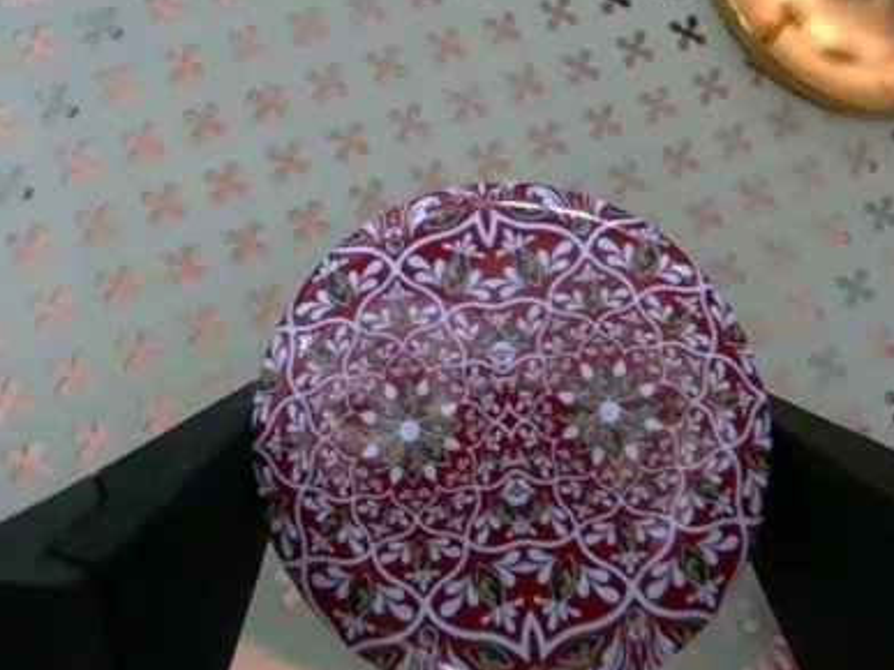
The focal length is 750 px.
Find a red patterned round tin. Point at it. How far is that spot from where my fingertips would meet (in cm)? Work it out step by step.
Where the fingertips would meet: at (510, 417), depth ≈ 10.9 cm
Red patterned round tin: at (509, 421), depth ≈ 8.4 cm
Ahead = object depth - fingertip depth = 8.4 - 10.9 = -2.5 cm
Right of the fingertips ≈ -0.2 cm
Down from the fingertips ≈ -0.4 cm
Total distance = √(ahead² + right² + down²) = √((-2.5)² + (-0.2)² + (-0.4)²) = 2.5 cm
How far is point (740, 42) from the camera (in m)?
0.14
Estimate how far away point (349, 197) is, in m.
0.13
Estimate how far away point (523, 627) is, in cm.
8.2
